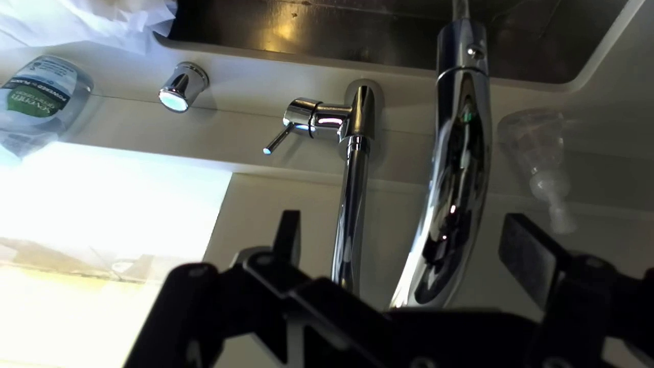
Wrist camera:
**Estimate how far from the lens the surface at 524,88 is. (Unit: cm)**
49.7 cm.

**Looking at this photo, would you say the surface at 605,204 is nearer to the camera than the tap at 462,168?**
No.

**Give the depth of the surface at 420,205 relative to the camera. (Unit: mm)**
522 mm.

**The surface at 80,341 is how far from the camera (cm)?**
99.7 cm.

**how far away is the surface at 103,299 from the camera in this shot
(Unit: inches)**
40.1 in.

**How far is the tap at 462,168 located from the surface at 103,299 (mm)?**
1130 mm.

